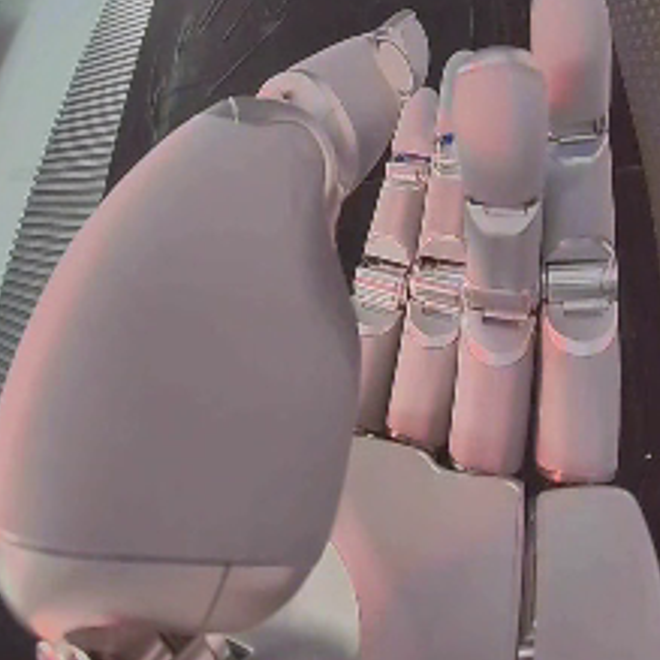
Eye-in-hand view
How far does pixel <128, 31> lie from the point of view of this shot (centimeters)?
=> about 111.0 centimeters
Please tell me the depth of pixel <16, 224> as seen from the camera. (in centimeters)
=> about 115.2 centimeters
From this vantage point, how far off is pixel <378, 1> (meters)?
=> about 0.804 meters
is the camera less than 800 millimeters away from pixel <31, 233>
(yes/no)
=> no
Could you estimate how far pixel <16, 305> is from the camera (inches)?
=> about 43.1 inches
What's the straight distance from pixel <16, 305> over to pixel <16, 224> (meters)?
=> about 0.253 meters
